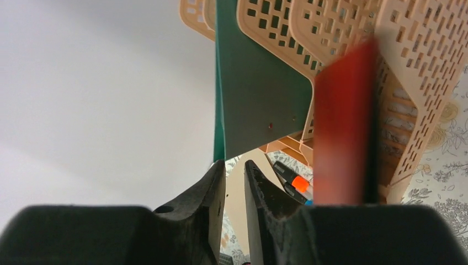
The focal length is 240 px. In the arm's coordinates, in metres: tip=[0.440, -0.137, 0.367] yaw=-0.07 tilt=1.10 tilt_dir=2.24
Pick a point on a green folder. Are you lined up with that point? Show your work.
Green folder: at (264, 90)
Going straight down, the gripper lands at: (425, 123)
Offset right in the picture ≈ -0.129 m
Offset up in the picture ≈ 0.050 m
Picture right, in the arm's axes = (cos(yaw), sin(yaw)) = (cos(-0.07), sin(-0.07)) = (0.998, -0.070)
Picture up, in the arm's axes = (-sin(yaw), cos(yaw)) = (0.070, 0.998)
Move = offset right × picture right + offset up × picture up = -0.129 × (0.998, -0.070) + 0.050 × (0.070, 0.998) = (-0.125, 0.059) m
Target = tip + move = (0.440, -0.137) + (-0.125, 0.059) = (0.315, -0.078) m
Length of the move = √((-0.125)² + 0.059²) = 0.138 m
Lined up (within 0.02 m)? 0.138 ≥ 0.02, so no
